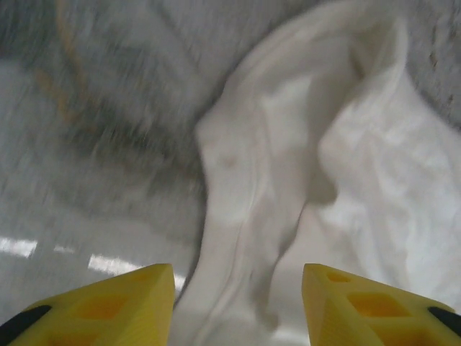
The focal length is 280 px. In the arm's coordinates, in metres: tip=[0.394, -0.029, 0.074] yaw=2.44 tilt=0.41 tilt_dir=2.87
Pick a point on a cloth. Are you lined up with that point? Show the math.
Cloth: at (332, 166)
Spot straight below the gripper: (196, 213)
Error right in the image ≈ 0.071 m
Error up in the image ≈ 0.022 m
Image right, in the arm's axes = (cos(yaw), sin(yaw)) = (cos(2.44), sin(2.44)) = (-0.764, 0.645)
Image up, in the arm's axes = (-sin(yaw), cos(yaw)) = (-0.645, -0.764)
Move = error right * image right + error up * image up = 0.071 * (-0.764, 0.645) + 0.022 * (-0.645, -0.764) = (-0.068, 0.029) m
New position = tip + move = (0.394, -0.029) + (-0.068, 0.029) = (0.326, 0.000) m
Distance to move = sqrt((-0.068)^2 + 0.029^2) = 0.074 m
Lined up (within 0.02 m)? 0.074 >= 0.02, so no
